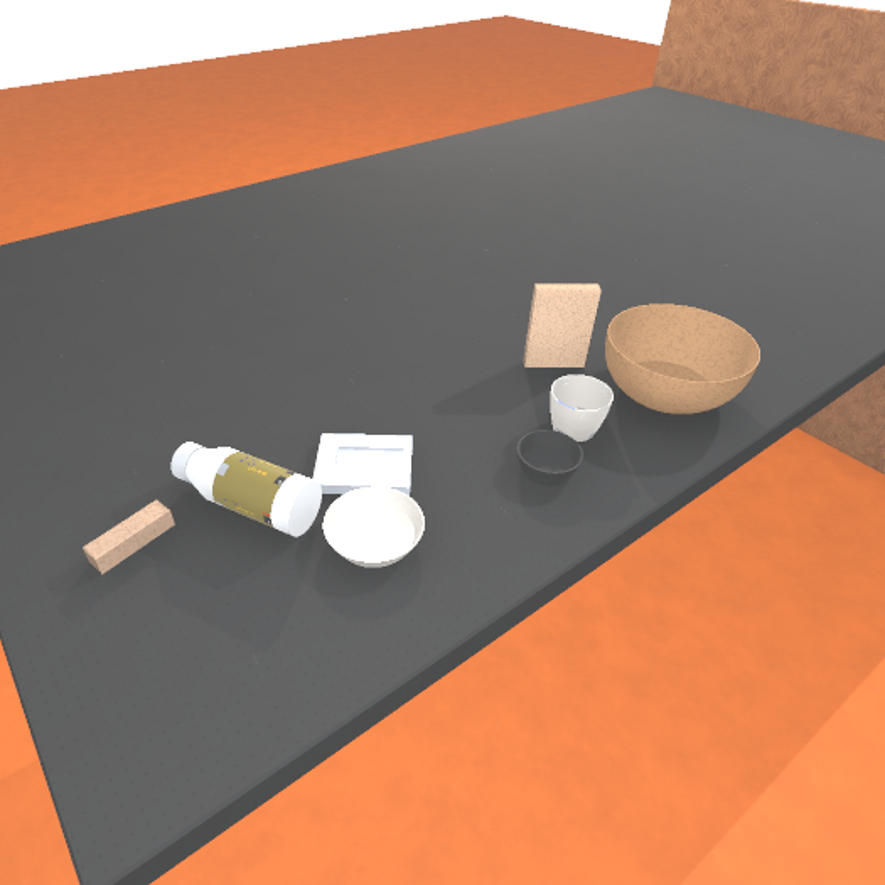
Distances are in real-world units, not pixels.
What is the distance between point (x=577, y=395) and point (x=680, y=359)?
13.8 cm
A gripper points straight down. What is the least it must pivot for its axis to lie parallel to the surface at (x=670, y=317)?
6 degrees
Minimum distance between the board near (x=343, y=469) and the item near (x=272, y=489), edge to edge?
1.3 cm
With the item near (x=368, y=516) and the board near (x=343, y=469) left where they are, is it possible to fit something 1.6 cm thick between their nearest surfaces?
nope
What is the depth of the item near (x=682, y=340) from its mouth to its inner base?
5.0 cm
